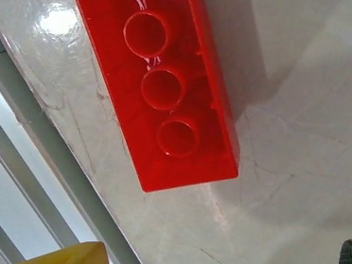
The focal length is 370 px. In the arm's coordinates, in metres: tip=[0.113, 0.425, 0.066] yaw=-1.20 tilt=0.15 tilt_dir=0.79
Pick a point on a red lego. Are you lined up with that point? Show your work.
Red lego: pixel (162, 78)
Going straight down, the gripper lands at: (232, 172)
Gap right in the picture ≈ -0.020 m
Gap up in the picture ≈ 0.039 m
Picture right, in the arm's axes = (cos(yaw), sin(yaw)) = (cos(-1.20), sin(-1.20)) = (0.362, -0.932)
Picture up, in the arm's axes = (-sin(yaw), cos(yaw)) = (0.932, 0.362)
Move = gap right × picture right + gap up × picture up = -0.020 × (0.362, -0.932) + 0.039 × (0.932, 0.362) = (0.029, 0.033) m
Target = tip + move = (0.113, 0.425) + (0.029, 0.033) = (0.142, 0.458) m
Distance to move = √(0.029² + 0.033²) = 0.044 m
Lined up (within 0.02 m)? 0.044 ≥ 0.02, so no
